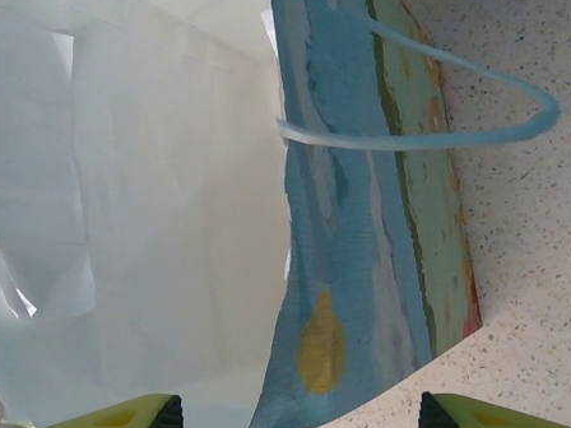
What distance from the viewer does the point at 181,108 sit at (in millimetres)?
300

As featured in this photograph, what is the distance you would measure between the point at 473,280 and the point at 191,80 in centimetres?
22.7

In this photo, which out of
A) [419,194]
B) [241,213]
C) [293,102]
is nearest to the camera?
[293,102]

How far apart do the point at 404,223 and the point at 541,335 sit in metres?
0.162

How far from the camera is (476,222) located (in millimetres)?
346

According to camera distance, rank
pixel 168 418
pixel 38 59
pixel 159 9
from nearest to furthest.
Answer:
pixel 168 418 < pixel 38 59 < pixel 159 9

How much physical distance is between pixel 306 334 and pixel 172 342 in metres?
0.143

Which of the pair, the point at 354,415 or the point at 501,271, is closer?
the point at 501,271

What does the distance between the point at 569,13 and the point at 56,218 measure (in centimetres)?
33.1

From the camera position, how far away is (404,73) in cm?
27.0

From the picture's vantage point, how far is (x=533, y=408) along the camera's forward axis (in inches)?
12.51

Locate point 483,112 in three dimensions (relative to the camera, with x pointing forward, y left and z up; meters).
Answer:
(0.348, -0.138, 0.071)

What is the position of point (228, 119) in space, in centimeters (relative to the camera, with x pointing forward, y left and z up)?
(34.1, 3.8, 6.4)

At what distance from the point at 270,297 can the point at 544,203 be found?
0.192 m

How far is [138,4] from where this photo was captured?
0.274 m

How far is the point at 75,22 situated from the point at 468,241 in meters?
0.275

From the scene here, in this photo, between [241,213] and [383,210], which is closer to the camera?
[383,210]

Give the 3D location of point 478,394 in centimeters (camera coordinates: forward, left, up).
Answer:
(33.6, -13.3, -12.4)

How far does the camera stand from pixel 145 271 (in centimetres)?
25.0

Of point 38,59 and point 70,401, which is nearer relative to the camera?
point 70,401

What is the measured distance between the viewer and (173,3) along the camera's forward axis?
28.7 centimetres

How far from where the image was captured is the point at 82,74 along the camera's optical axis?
24.5 cm

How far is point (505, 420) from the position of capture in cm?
7.5
